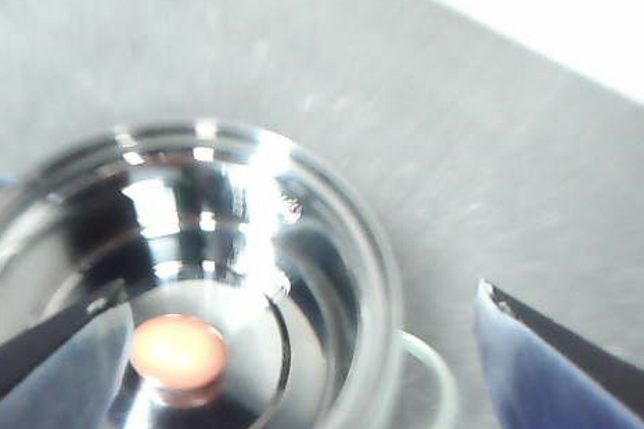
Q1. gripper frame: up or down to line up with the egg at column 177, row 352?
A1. down

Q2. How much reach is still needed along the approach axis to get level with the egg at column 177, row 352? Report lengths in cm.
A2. 20.6

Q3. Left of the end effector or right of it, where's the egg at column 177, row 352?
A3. left

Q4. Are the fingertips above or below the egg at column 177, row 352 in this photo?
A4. above

